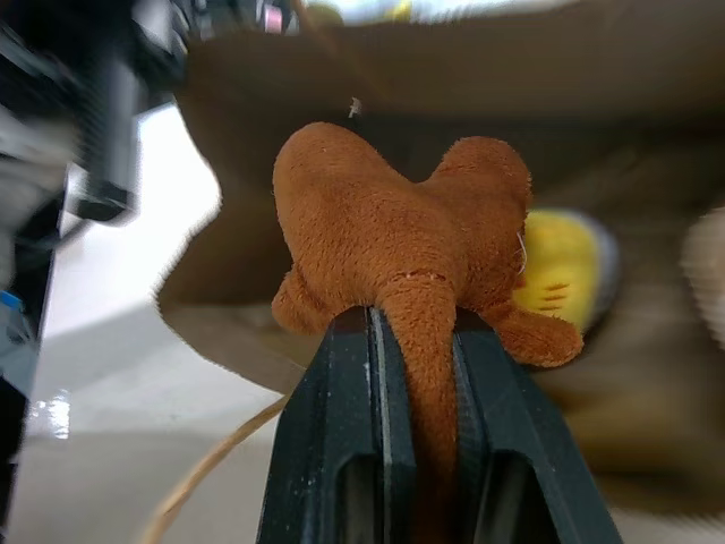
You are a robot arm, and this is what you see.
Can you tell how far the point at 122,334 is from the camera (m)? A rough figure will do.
That's 0.34 m.
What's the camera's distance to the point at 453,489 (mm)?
64 mm.
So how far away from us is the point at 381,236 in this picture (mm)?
90 mm from the camera.
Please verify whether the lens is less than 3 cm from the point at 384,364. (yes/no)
No
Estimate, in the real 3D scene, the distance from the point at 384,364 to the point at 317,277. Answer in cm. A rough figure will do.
I'd say 4 cm.
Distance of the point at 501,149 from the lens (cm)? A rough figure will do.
The depth is 13 cm.
